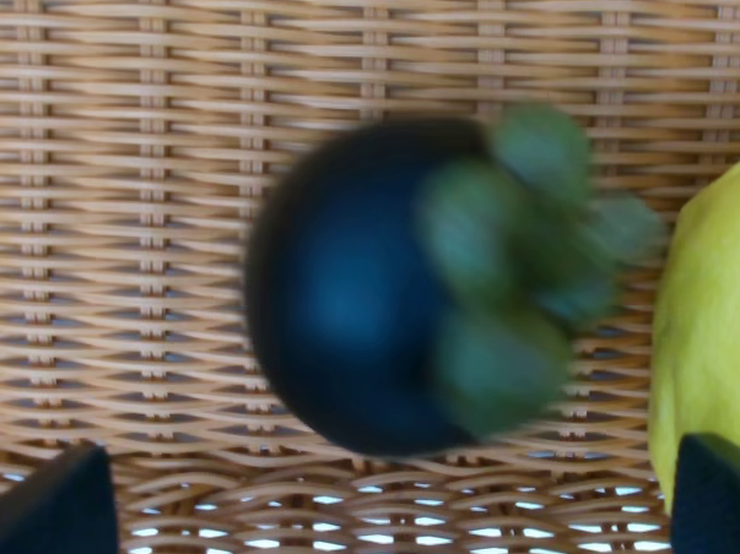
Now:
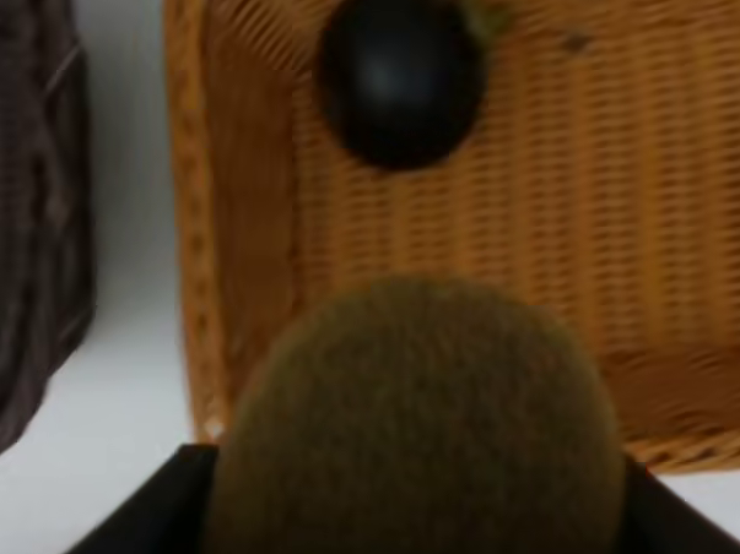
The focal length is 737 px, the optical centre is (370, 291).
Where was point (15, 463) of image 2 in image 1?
out of view
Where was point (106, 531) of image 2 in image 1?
on the gripper
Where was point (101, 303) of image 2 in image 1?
out of view
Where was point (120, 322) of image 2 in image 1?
out of view
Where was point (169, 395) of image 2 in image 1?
out of view
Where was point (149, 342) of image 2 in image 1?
out of view
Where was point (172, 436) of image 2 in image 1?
out of view
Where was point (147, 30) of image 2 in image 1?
out of view
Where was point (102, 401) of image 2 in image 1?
out of view
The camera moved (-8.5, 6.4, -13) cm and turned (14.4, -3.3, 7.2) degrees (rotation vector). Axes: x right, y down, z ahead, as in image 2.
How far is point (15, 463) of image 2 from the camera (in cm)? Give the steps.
In image 1: out of view, so can't triangulate
Depth by eye ≈ 31.2 cm
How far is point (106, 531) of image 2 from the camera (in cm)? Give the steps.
In image 1: it moves with the camera, so can't triangulate
Depth by eye ≈ 9.8 cm
